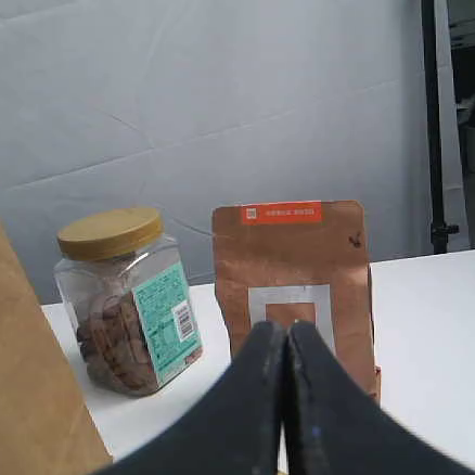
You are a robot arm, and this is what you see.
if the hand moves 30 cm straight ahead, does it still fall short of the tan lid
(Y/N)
Y

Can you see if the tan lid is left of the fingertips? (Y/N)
Y

